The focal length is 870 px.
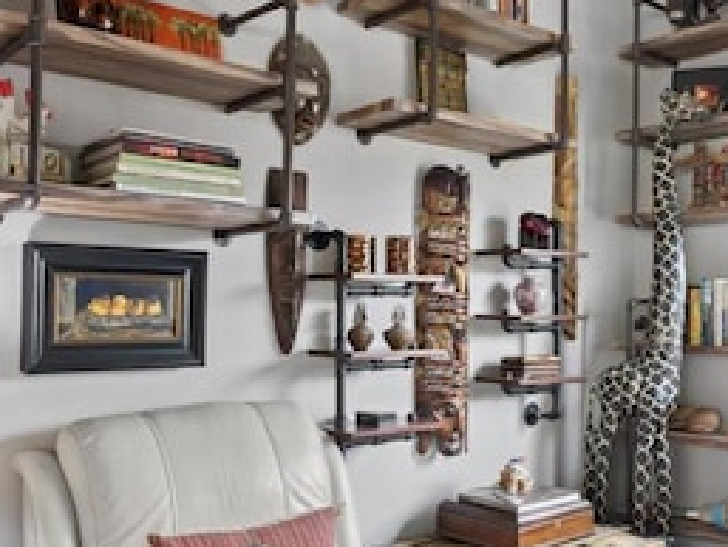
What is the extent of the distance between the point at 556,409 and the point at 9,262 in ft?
6.48

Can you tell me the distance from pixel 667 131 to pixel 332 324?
4.95ft

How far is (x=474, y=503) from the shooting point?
2632 millimetres

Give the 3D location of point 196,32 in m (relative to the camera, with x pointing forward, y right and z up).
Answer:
(2.21, -0.42, 0.60)

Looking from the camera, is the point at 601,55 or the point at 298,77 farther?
the point at 601,55

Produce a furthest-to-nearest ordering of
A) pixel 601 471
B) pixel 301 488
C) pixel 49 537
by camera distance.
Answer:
1. pixel 601 471
2. pixel 301 488
3. pixel 49 537

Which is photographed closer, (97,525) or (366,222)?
(97,525)

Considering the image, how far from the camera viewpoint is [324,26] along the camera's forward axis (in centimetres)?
258

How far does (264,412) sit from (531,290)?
1.17 m

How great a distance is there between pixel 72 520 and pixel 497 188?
1.81 meters

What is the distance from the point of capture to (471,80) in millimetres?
2977

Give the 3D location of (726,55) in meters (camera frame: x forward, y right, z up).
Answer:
(3.34, 1.36, 0.82)

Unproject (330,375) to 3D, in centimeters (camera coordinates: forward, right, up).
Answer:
(252, -10, -30)

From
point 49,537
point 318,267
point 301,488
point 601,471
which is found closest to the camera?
point 49,537

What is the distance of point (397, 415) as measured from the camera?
2.62 m

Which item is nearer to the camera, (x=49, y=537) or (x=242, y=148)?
(x=49, y=537)

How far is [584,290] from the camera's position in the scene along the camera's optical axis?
3295 mm

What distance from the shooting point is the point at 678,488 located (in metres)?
3.37

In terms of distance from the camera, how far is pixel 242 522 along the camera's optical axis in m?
1.94

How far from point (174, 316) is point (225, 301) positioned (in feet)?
0.53

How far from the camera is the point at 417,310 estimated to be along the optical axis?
2.77 meters

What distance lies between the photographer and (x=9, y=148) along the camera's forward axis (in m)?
1.84

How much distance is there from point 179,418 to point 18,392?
36 centimetres
